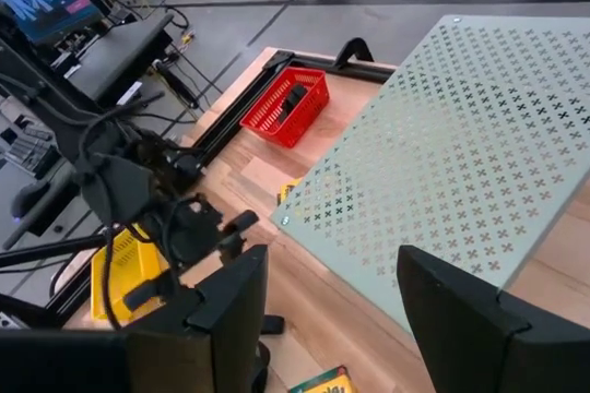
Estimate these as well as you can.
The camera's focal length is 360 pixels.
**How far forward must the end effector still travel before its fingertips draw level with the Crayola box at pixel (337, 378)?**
177mm

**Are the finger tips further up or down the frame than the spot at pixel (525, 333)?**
up

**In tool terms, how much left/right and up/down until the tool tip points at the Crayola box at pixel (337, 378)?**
27mm right, 242mm down

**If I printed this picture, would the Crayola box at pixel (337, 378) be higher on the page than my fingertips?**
no

